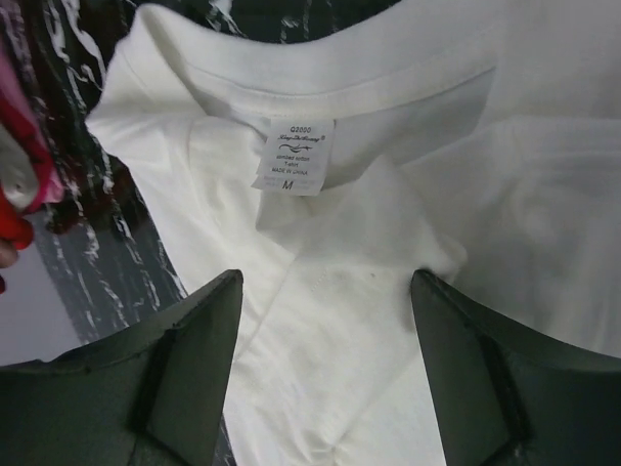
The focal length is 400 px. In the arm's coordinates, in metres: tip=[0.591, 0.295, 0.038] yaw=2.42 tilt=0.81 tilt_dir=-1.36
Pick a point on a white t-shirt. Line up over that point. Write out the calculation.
White t-shirt: at (489, 102)
Spot straight below the gripper: (340, 268)
Offset right in the picture ≈ 0.043 m
Offset up in the picture ≈ 0.063 m
Picture right, in the arm's axes = (cos(yaw), sin(yaw)) = (cos(2.42), sin(2.42)) = (-0.751, 0.661)
Picture up, in the arm's axes = (-sin(yaw), cos(yaw)) = (-0.661, -0.751)
Move = offset right × picture right + offset up × picture up = 0.043 × (-0.751, 0.661) + 0.063 × (-0.661, -0.751) = (-0.074, -0.019) m
Goal = tip + move = (0.591, 0.295) + (-0.074, -0.019) = (0.517, 0.276) m
Distance to move = √((-0.074)² + (-0.019)²) = 0.076 m
Lined up before moving (within 0.02 m)? 0.076 ≥ 0.02, so no
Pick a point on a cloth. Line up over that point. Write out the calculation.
Cloth: at (14, 108)
Spot straight below the gripper: (340, 268)
Offset right in the picture ≈ -0.360 m
Offset up in the picture ≈ 0.032 m
Picture right, in the arm's axes = (cos(yaw), sin(yaw)) = (cos(2.42), sin(2.42)) = (-0.751, 0.661)
Picture up, in the arm's axes = (-sin(yaw), cos(yaw)) = (-0.661, -0.751)
Move = offset right × picture right + offset up × picture up = -0.360 × (-0.751, 0.661) + 0.032 × (-0.661, -0.751) = (0.249, -0.262) m
Goal = tip + move = (0.591, 0.295) + (0.249, -0.262) = (0.840, 0.033) m
Distance to move = √(0.249² + (-0.262)²) = 0.361 m
Lined up before moving (within 0.02 m)? 0.361 ≥ 0.02, so no
